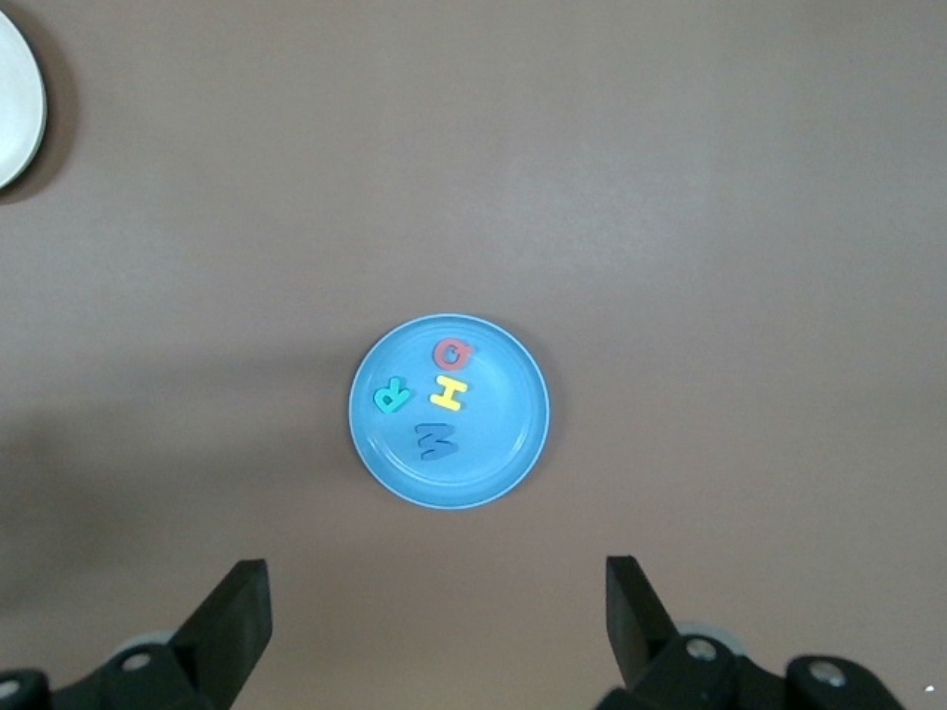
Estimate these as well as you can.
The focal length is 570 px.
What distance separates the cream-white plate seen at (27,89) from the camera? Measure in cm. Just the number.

54.2

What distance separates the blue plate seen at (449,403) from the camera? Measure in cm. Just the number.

58.0

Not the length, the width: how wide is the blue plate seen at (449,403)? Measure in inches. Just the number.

7.7

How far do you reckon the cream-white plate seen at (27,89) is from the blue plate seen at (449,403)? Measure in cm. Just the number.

50.3

